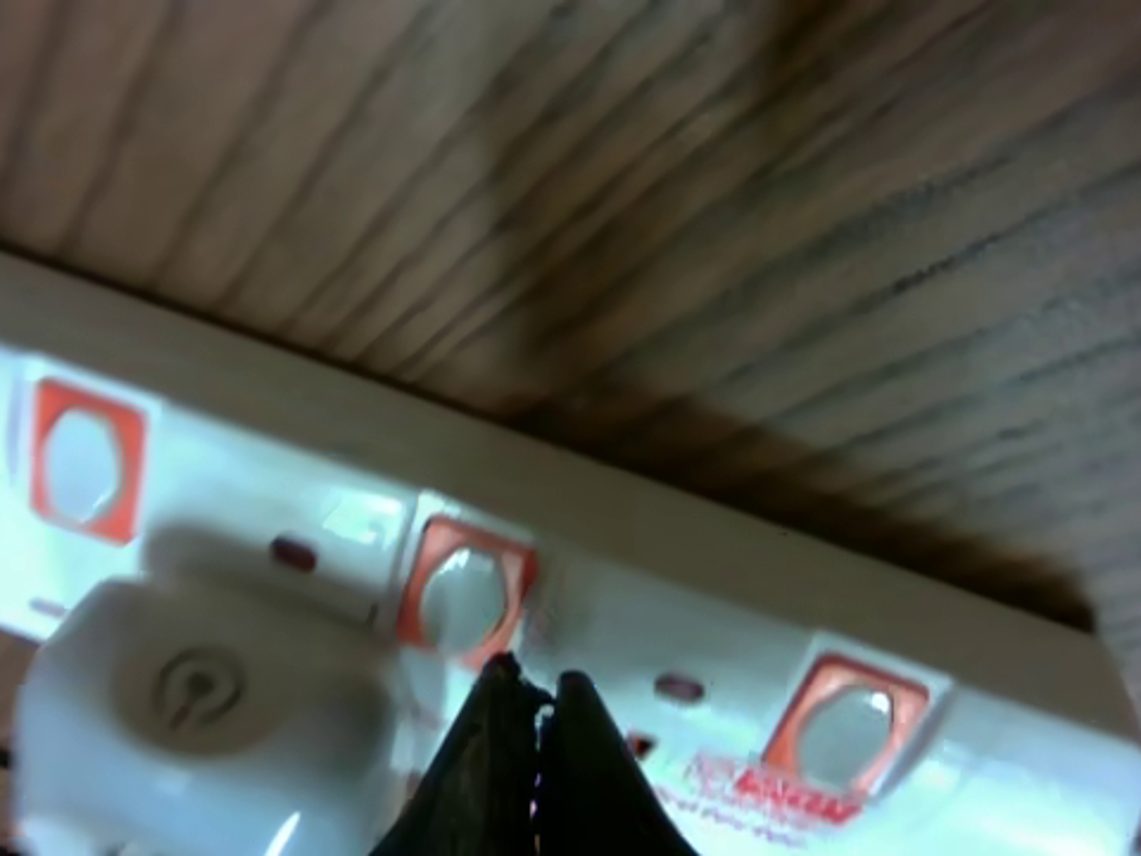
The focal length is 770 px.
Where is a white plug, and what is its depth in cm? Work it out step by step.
Position in the image: (205, 690)
Edges: (20, 719), (395, 719)
Size in the image = 395 − 20 = 375 px
Real size ≈ 4.8 cm
Depth = focal length × real size ÷ size in the image = 770 × 4.8 ÷ 375 = 9.9 cm
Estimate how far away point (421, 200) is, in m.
0.093
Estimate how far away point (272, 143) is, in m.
0.092
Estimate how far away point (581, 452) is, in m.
0.113
